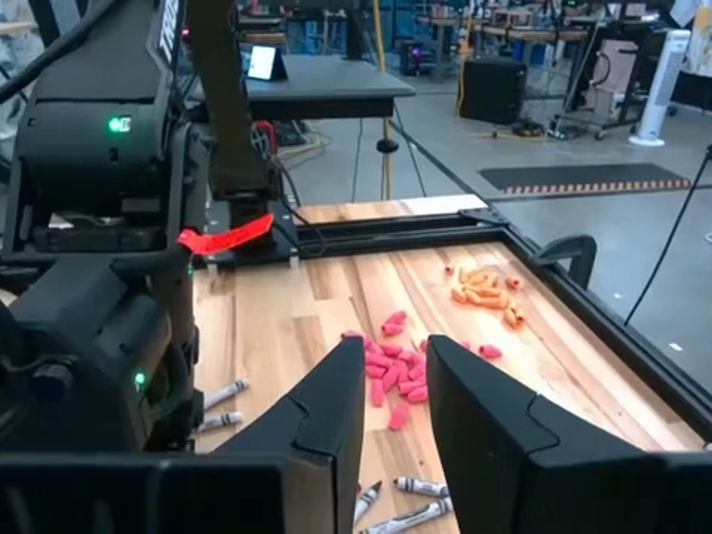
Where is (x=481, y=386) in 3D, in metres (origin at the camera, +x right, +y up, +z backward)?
(0.021, -0.020, -0.080)

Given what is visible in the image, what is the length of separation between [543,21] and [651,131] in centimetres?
148.1

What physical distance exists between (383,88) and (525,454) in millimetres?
1045

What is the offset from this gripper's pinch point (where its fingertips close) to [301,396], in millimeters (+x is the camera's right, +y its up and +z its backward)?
(-18, -1, 35)

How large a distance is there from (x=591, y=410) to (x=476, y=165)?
3.35 metres

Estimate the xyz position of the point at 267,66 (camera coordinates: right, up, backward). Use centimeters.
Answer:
(-19.0, 43.3, -103.3)

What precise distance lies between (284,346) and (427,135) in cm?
400.4

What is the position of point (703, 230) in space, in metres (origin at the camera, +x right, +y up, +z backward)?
(1.974, 0.206, -2.709)

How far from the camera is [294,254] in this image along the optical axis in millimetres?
645

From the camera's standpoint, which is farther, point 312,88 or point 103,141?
point 312,88

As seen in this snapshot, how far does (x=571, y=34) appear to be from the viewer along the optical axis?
4159 mm

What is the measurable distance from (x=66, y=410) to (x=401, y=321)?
1.287ft

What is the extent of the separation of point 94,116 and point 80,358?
111 mm

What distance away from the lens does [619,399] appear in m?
0.44

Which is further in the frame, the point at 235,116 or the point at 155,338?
the point at 235,116

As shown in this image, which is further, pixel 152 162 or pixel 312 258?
pixel 312 258

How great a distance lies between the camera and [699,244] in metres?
2.57

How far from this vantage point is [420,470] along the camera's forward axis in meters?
0.37

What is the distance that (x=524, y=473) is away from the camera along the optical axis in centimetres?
6.3

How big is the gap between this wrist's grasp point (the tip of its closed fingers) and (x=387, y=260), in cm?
55.6

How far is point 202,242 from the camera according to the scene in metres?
0.23

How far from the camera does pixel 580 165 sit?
3.61m

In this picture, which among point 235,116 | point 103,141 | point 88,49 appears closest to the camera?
point 103,141

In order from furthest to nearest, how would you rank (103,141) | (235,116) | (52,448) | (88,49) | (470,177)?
(470,177), (235,116), (88,49), (103,141), (52,448)

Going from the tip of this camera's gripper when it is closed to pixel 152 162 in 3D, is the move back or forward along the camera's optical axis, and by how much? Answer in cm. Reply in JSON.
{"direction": "forward", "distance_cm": 10.6}

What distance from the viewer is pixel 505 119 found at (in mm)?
4473

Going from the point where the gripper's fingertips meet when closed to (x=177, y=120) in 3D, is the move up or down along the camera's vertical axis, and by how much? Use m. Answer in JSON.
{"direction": "up", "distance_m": 0.091}
